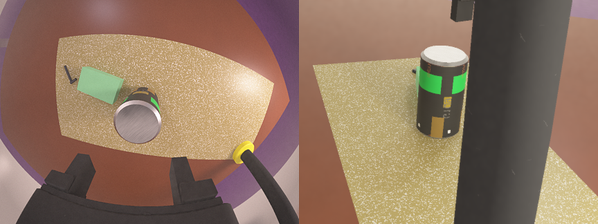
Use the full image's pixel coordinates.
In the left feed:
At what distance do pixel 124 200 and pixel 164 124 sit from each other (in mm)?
425

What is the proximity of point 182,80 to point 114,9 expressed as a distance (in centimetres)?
23.5

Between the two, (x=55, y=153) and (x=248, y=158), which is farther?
(x=55, y=153)

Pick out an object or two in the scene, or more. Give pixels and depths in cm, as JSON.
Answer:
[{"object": "can", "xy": [138, 116], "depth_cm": 15.2}, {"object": "hex key", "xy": [69, 76], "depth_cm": 24.6}, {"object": "block", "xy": [99, 84], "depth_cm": 22.8}]

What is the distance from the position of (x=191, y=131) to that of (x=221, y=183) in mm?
2239

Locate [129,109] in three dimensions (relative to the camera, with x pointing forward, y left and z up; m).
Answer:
(0.149, 0.025, 0.003)

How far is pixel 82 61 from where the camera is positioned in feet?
0.79

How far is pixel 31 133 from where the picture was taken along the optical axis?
32.9 centimetres

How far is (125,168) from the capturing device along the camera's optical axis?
1.142ft

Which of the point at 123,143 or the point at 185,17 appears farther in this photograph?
the point at 123,143

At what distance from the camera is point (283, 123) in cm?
120.2

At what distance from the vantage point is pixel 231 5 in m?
0.17

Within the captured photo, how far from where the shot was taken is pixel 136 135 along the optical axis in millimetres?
161

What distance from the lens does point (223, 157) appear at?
32.8 centimetres

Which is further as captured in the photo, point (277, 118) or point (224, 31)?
point (277, 118)

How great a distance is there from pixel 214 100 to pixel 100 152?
1.155 ft

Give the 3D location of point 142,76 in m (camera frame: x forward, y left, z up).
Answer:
(0.251, 0.015, 0.077)

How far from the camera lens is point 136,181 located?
371 millimetres
